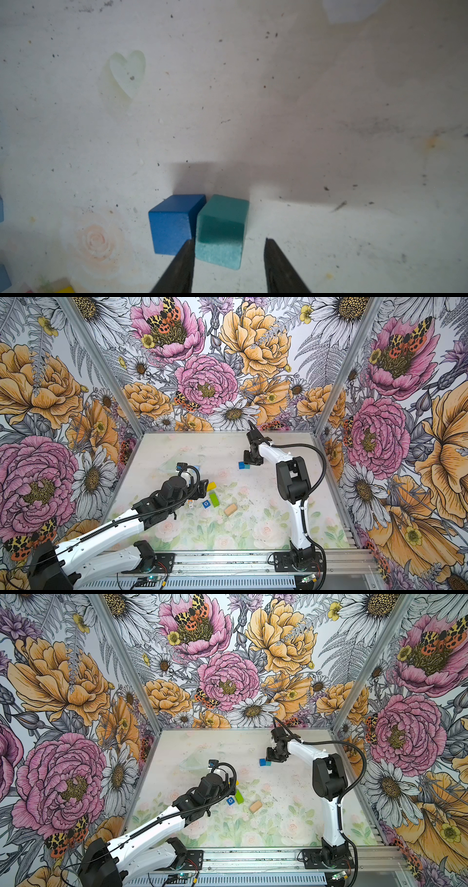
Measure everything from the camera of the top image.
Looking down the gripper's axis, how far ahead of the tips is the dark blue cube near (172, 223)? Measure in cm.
1.5 centimeters
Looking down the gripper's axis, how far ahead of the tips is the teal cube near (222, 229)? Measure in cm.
0.7 centimeters
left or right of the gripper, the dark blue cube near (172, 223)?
Left
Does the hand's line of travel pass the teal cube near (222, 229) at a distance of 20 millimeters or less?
Yep
